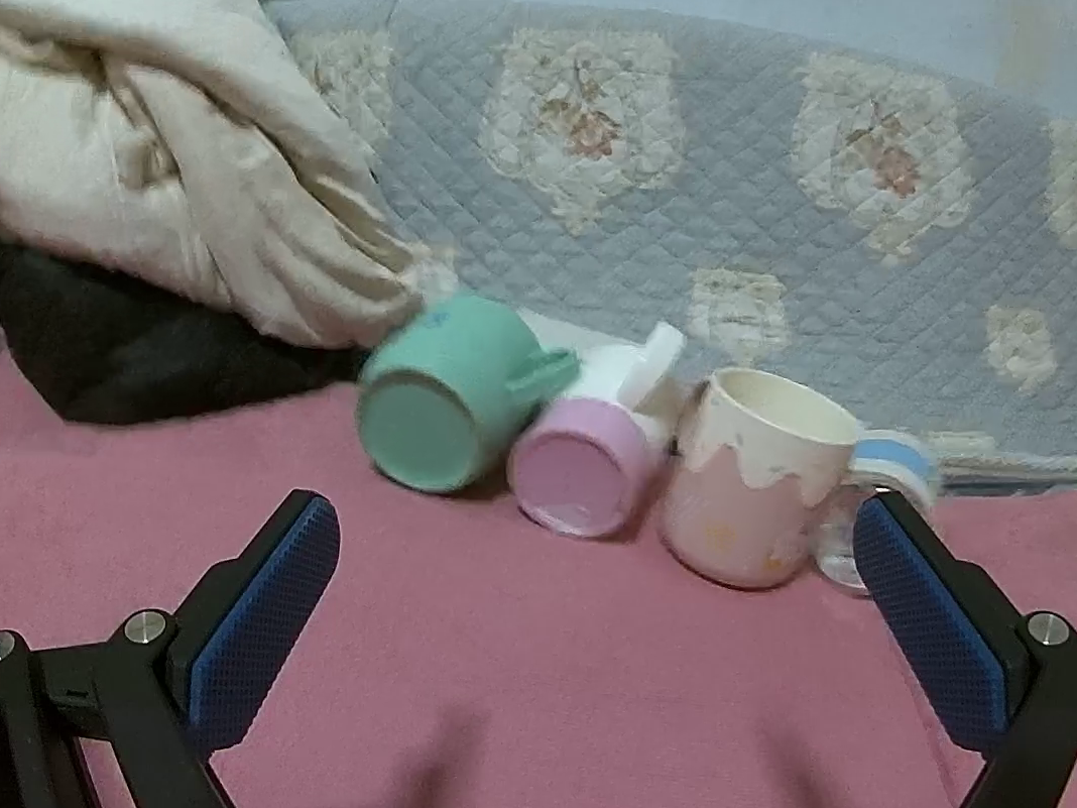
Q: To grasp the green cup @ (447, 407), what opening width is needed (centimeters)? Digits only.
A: 8.3
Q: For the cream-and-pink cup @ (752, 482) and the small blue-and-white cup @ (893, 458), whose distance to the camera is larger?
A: small blue-and-white cup
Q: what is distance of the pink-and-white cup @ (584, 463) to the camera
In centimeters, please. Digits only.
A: 29.9
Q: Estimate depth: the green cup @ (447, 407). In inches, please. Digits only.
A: 11.5
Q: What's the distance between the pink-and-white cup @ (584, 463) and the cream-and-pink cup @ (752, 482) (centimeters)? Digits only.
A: 8.2
